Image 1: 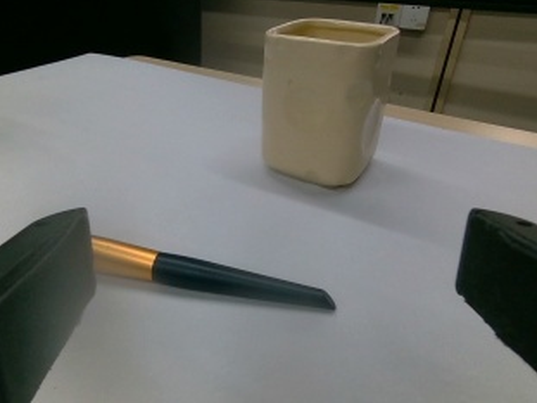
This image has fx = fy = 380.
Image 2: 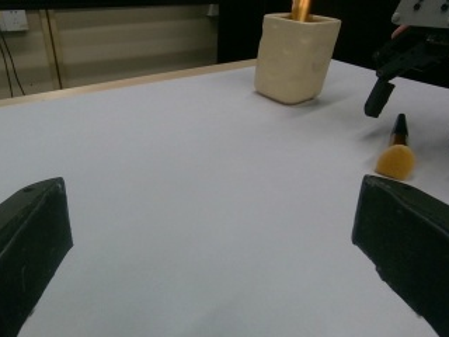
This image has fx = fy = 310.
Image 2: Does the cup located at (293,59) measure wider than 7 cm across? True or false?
true

